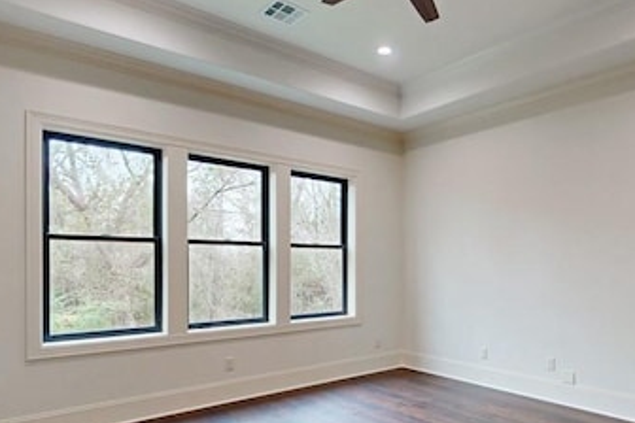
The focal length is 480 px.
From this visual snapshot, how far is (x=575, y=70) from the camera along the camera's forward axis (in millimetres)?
3866

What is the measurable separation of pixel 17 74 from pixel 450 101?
3.46 metres

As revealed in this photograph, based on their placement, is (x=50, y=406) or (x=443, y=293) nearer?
(x=50, y=406)

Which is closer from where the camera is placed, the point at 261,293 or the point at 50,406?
the point at 50,406

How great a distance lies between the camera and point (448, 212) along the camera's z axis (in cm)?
525

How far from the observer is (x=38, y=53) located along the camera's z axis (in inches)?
157

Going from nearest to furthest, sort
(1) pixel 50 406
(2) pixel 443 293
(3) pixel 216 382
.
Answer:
(1) pixel 50 406 < (3) pixel 216 382 < (2) pixel 443 293

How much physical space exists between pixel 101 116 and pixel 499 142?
11.5 ft

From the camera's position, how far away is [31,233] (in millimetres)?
3798

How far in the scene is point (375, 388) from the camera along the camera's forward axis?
468cm

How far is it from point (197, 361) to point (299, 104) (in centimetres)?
263

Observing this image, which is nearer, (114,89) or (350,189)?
(114,89)

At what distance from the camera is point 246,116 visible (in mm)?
4870

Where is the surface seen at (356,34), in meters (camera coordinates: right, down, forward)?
(0.37, -1.46, 4.23)

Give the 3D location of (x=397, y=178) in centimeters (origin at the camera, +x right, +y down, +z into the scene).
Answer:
(102, -38, 587)

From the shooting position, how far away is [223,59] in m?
4.28

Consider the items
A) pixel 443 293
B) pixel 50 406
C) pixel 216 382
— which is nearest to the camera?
pixel 50 406

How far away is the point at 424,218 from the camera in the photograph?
5575mm

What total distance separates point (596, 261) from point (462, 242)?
152 cm

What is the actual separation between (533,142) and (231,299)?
10.7ft

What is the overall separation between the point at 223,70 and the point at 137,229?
4.91 ft

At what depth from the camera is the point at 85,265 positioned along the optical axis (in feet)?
13.4

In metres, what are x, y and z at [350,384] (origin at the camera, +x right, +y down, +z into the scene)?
(0.37, 1.81, 4.88)
